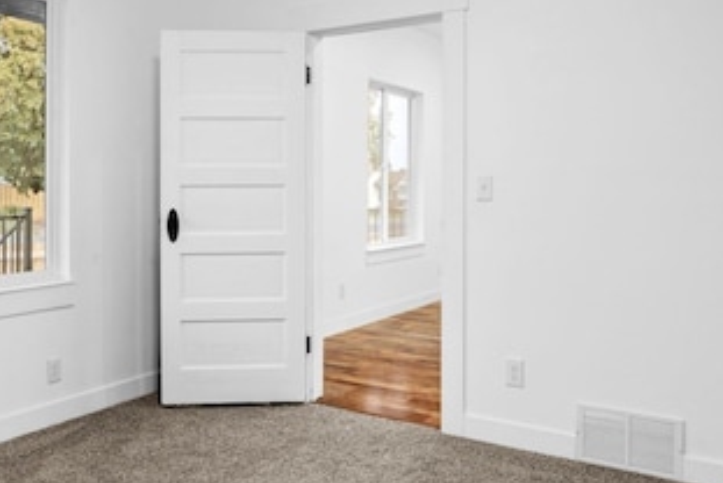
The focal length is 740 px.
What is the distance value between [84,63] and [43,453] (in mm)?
1885

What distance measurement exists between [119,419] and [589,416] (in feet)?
7.24

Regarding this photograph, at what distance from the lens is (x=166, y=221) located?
152 inches

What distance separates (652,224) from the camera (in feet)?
10.2

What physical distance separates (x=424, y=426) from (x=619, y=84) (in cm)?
184

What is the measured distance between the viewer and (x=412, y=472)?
3112 mm

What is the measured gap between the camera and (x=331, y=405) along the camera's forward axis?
13.2 ft

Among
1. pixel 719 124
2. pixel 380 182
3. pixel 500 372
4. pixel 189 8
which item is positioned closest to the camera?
pixel 719 124

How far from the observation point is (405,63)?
671 cm

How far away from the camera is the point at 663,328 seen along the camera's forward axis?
311cm

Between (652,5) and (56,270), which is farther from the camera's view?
(56,270)

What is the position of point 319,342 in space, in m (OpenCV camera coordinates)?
(-0.25, 0.56, 4.19)

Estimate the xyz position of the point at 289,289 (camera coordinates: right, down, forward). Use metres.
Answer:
(-0.40, 0.25, 3.97)

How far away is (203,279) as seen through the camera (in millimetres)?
3917

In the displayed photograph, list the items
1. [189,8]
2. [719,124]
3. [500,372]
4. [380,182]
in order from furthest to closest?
[380,182], [189,8], [500,372], [719,124]

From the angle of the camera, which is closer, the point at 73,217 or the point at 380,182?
the point at 73,217

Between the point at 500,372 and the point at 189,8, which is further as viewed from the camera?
the point at 189,8

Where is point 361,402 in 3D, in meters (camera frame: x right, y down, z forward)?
(-0.01, 0.87, 4.09)

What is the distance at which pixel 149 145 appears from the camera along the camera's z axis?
4101mm

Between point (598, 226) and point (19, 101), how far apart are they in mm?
2752

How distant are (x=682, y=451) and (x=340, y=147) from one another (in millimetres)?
3475

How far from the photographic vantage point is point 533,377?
3.40 metres

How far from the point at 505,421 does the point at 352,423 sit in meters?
0.74
